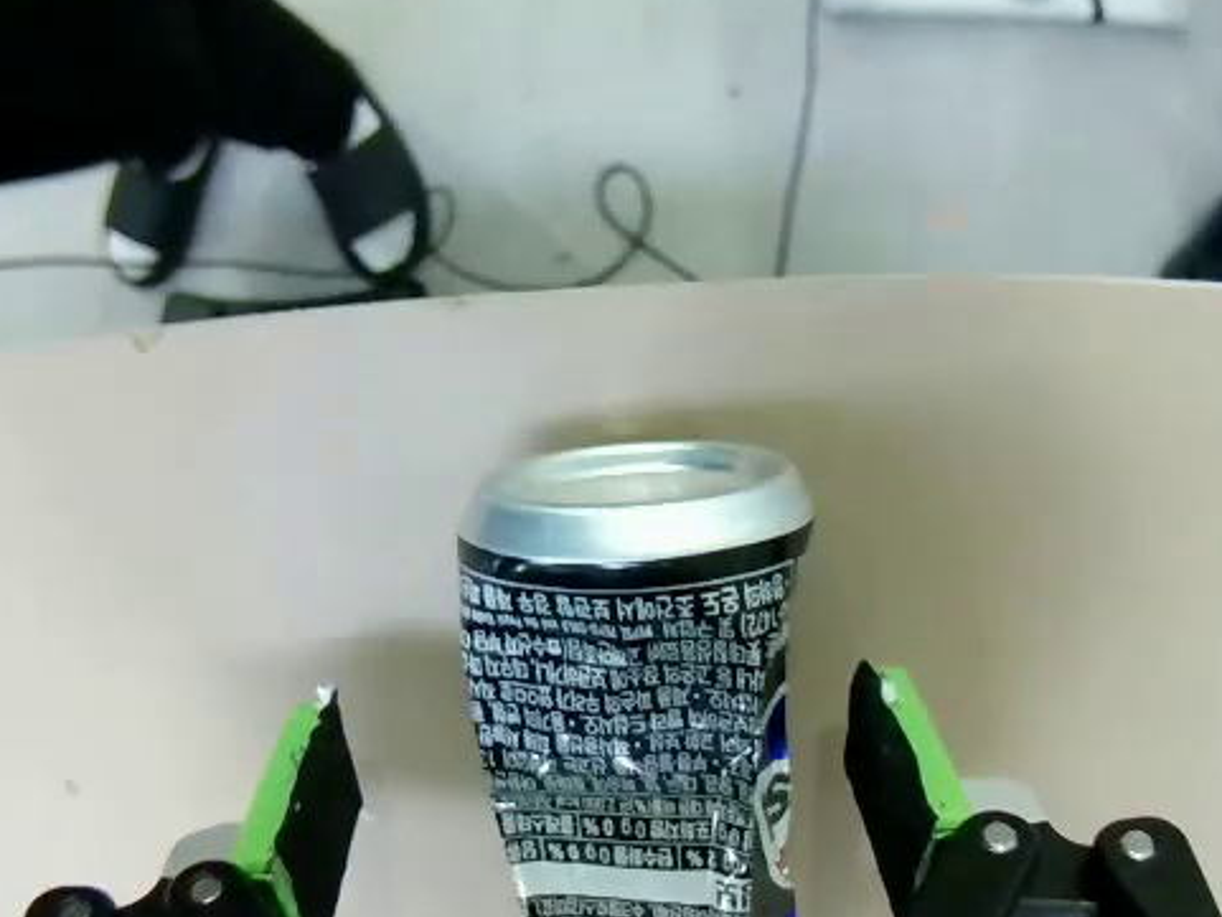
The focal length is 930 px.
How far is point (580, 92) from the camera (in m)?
0.949
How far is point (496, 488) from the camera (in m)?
0.126
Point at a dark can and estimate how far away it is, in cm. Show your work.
Pixel: (626, 570)
Edge pixels: (476, 726), (763, 726)
Size in pixels = 763 - 476 = 287 px
True size ≈ 3.8 cm
Distance = focal length · true size / size in pixels = 930 · 3.8 / 287 = 12.3 cm
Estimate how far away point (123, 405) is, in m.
0.164
